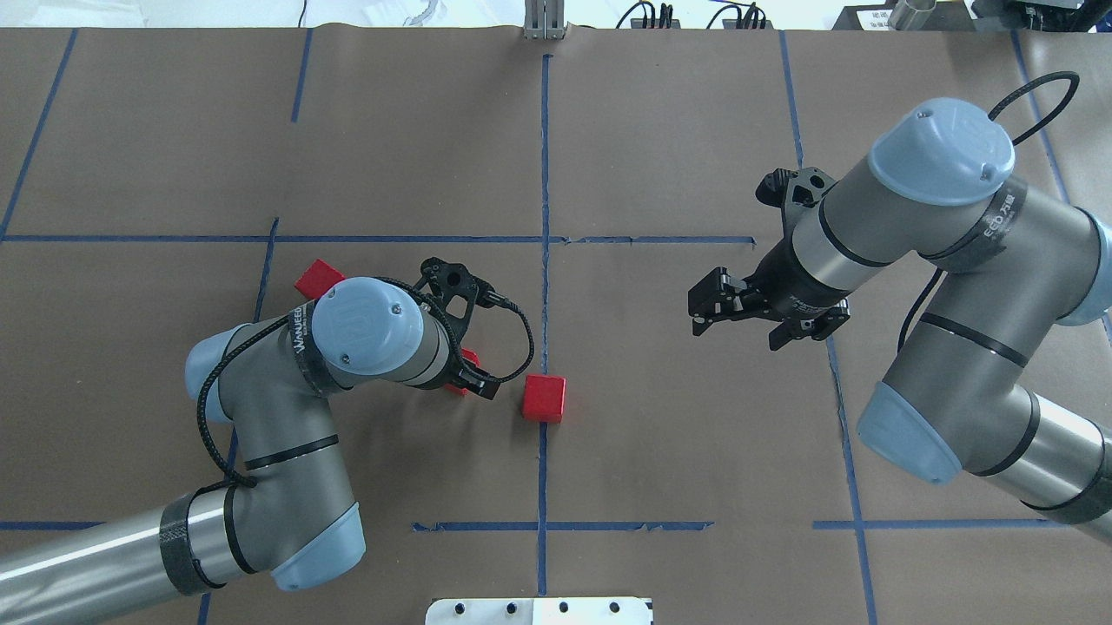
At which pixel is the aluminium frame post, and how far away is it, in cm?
(542, 19), 99.3 cm
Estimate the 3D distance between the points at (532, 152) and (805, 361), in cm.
50.7
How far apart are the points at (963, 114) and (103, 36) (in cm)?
125.3
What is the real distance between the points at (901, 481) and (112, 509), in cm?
100.0
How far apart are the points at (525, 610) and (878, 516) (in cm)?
45.4
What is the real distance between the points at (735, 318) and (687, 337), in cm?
24.5
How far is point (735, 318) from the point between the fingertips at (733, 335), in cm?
7.4
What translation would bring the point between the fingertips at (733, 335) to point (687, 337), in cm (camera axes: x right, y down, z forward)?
-1.4, 0.9, 17.4
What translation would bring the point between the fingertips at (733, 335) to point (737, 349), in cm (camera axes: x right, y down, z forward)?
5.3, 2.6, 16.6
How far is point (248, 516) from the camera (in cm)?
47.6
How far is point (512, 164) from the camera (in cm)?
94.0
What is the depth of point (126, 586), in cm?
45.8
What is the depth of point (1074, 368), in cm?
83.3
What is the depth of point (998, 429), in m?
0.423
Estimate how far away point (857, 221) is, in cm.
44.8
